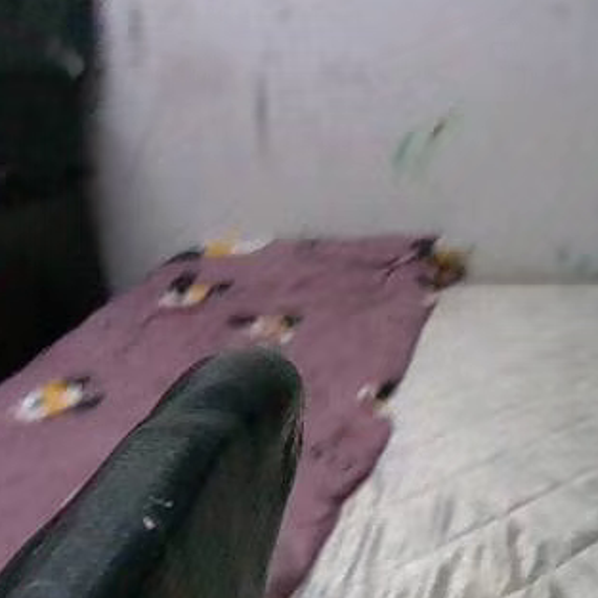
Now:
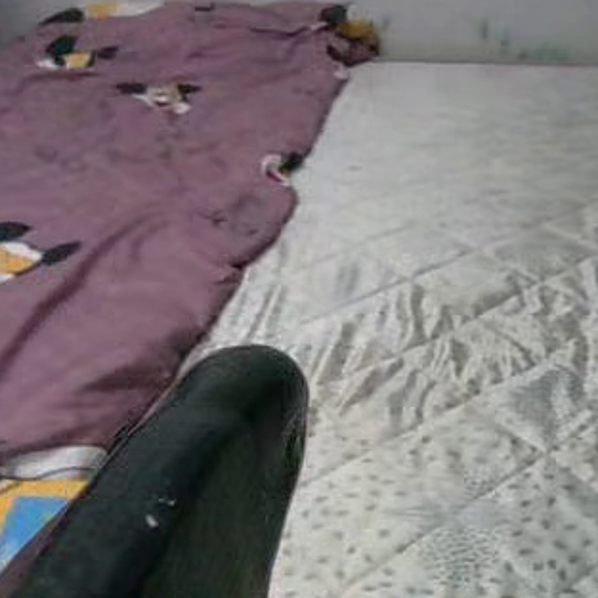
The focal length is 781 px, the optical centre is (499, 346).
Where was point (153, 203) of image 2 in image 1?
hidden
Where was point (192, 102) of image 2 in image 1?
[295, 332]
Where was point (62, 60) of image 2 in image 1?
[181, 296]
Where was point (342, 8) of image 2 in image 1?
[431, 241]
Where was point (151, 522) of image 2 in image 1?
on the gripper
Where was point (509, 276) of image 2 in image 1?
out of view
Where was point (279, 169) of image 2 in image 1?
[374, 398]
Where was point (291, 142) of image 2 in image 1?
[385, 370]
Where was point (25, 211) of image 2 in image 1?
hidden
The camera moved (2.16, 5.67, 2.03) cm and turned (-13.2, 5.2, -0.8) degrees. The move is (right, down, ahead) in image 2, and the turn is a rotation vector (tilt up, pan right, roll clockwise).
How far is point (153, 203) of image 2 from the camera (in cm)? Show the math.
Match in image 1: hidden, so can't triangulate
Estimated depth ≈ 90.7 cm
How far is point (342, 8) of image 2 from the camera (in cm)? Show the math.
Match in image 1: (431, 241)
Lens distortion: small
Corrected for the turn = (431, 241) rotated by (13.2, -5.2, 0.8) degrees = (355, 44)
Shift in y = 44 - 8 = 36 px
Pixels from centre = 44 - 346 = -302 px
Depth = (focal length × move down - pixels from centre × move ahead) / shift = (781 × 5.67 - (-302) × 2.03) / 36 = (4428.27 - (-613.06)) / 36 = 5041.33 / 36 = 140.0 cm
